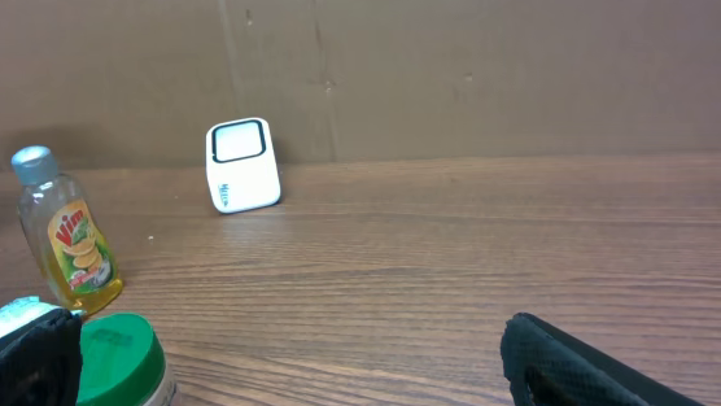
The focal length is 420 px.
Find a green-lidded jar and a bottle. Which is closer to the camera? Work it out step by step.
Green-lidded jar: at (129, 387), depth ~ 22.6 cm
Bottle: at (65, 239), depth ~ 37.8 cm
Depths: 22.6 < 37.8
Closer: green-lidded jar
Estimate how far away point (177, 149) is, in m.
0.745
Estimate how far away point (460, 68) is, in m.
0.544
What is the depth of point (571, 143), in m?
0.543
